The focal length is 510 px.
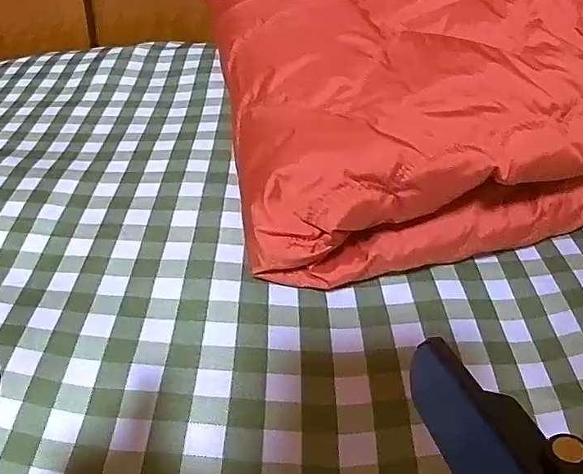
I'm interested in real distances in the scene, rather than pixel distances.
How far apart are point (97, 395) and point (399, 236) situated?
6.03 inches

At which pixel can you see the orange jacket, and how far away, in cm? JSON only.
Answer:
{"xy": [418, 83], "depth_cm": 22.6}

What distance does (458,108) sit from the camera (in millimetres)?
216

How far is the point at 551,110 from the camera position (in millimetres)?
218

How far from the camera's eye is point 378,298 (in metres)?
0.24

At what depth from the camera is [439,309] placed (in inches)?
9.37

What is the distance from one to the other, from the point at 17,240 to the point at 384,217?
200 mm

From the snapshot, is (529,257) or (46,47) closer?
(529,257)

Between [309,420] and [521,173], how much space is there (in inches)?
5.47

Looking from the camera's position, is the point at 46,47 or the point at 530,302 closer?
the point at 530,302

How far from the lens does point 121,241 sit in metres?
0.26

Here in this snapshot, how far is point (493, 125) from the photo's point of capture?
0.698ft

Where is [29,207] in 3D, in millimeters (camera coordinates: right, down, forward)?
(-161, -17, 281)

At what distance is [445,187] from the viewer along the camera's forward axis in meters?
0.21

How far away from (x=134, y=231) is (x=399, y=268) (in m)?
0.14

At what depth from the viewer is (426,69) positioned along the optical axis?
230 millimetres

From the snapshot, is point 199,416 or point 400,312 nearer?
point 199,416

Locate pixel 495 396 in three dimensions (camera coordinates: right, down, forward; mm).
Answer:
(40, 31, 88)
